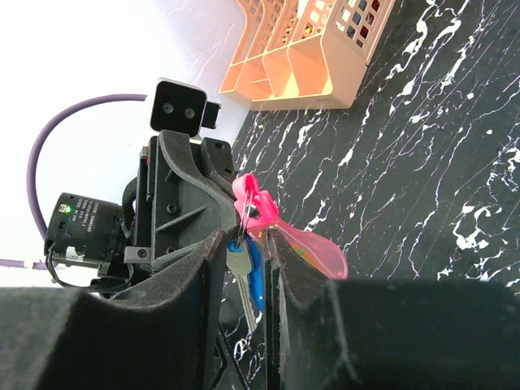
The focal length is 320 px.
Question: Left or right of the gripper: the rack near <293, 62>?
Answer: right

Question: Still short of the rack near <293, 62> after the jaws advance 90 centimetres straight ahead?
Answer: Nope.

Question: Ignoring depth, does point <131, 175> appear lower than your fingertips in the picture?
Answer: Nope.

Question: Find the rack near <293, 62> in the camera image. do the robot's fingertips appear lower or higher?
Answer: Lower.

